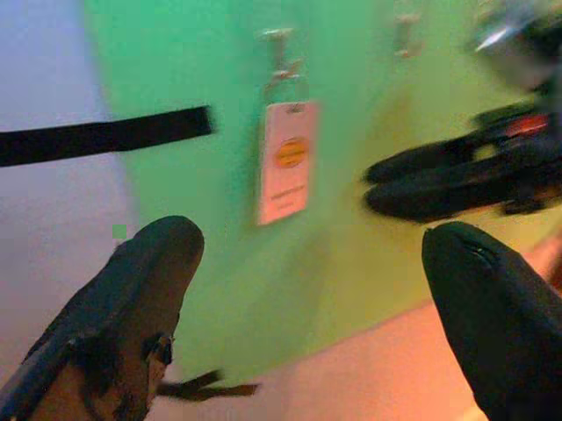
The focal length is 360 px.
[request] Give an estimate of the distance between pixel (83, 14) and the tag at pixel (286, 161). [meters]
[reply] 0.140 meters.
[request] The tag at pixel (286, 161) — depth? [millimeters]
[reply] 251 millimeters.
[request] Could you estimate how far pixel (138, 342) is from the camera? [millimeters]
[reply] 64 millimeters.
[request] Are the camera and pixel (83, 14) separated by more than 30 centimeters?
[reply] Nope.
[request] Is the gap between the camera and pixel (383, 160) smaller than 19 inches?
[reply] Yep.
